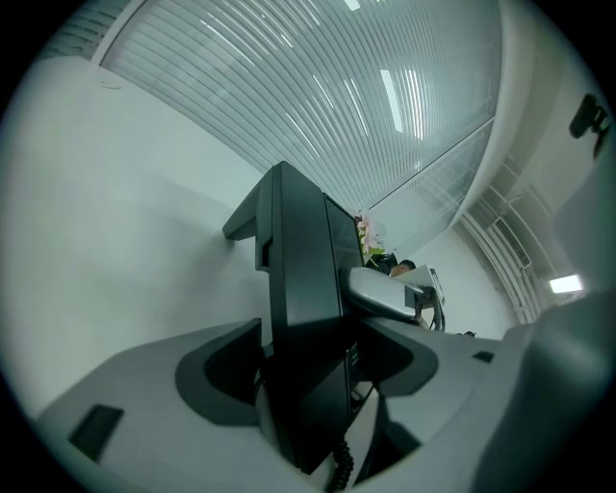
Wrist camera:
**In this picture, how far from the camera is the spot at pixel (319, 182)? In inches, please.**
20.5

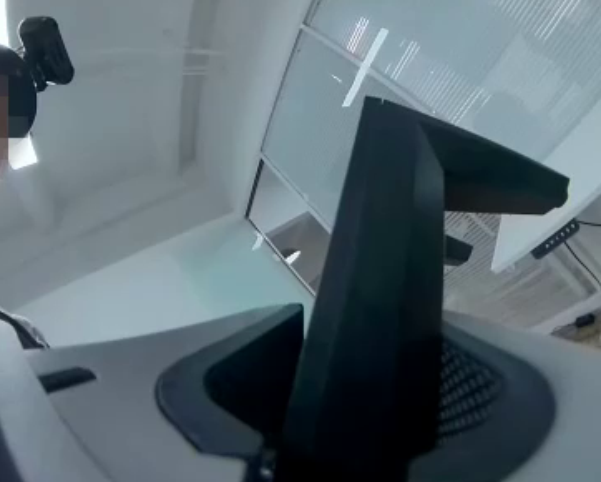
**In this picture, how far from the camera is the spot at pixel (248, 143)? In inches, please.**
79.3

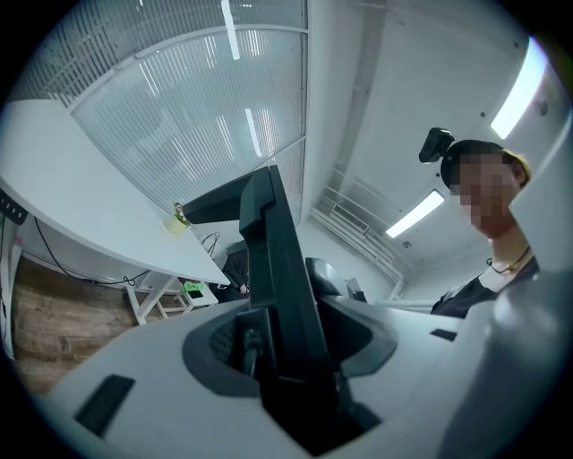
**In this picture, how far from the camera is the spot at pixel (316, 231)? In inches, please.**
131.7

